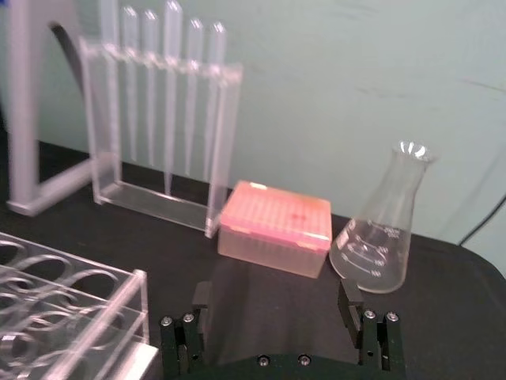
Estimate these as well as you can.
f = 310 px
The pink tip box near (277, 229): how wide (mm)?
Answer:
The pink tip box near (277, 229): about 114mm.
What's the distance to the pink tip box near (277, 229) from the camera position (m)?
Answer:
Roughly 0.314m.
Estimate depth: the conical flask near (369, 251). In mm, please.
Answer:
Depth: 313mm.
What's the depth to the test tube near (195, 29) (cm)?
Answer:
Maybe 28.5cm.
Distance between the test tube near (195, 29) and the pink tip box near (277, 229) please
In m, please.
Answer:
Roughly 0.205m in a straight line.
